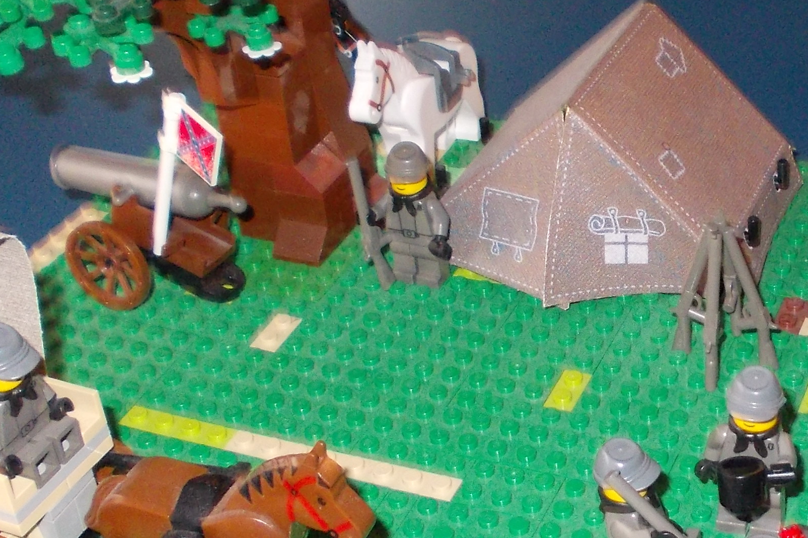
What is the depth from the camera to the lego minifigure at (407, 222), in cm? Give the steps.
Opposite edges: (409, 141), (414, 284)
Actual size across the line of sight ≈ 4.1 cm
Apparent size = √((414 - 409)² + (284 - 141)²) = 143 px
Focal length ≈ 1500 px
Depth = focal length × actual size / apparent size = 1500 × 4.1 / 143 = 43.0 cm
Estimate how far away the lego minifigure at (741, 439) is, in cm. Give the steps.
Opposite edges: (776, 376), (717, 528)
Actual size across the line of sight ≈ 3.7 cm
Apparent size = √((776 - 717)² + (528 - 376)²) = 163 px
Depth = focal length × actual size / apparent size = 1500 × 3.7 / 163 = 34.0 cm
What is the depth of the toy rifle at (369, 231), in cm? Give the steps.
Opposite edges: (346, 159), (386, 287)
Actual size across the line of sight ≈ 3.9 cm
Apparent size = √((386 - 346)² + (287 - 159)²) = 134 px
Depth = focal length × actual size / apparent size = 1500 × 3.9 / 134 = 43.7 cm
